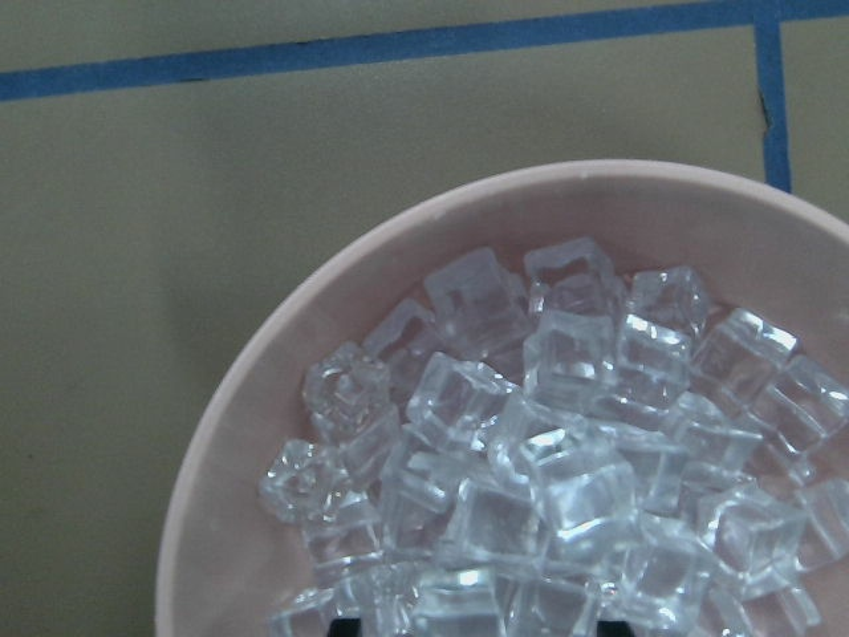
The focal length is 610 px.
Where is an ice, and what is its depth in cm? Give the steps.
Location: (305, 483)
Endpoints: (281, 520), (330, 447)
Size in pixels = sqrt((330 - 281)**2 + (520 - 447)**2) = 88 px
Physical size ~ 2.5 cm
Depth = focal length * physical size / size in pixels = 610 * 2.5 / 88 = 17.3 cm
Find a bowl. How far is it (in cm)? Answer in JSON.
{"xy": [771, 255], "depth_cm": 15.4}
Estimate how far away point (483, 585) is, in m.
0.17
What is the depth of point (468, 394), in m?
0.18
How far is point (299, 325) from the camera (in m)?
0.14
